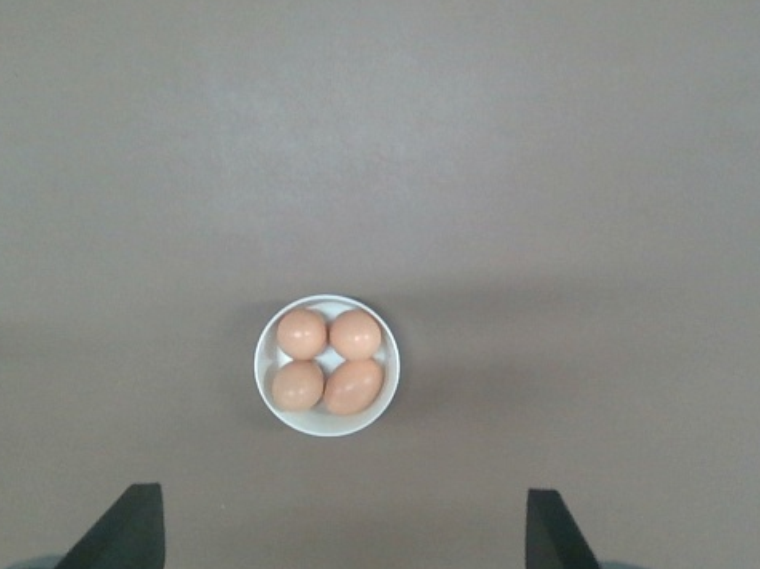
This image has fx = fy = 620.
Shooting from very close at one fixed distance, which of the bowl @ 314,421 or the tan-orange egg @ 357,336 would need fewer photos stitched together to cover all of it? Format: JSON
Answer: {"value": "the tan-orange egg"}
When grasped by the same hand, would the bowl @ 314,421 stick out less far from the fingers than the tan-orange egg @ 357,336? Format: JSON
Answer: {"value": "no"}
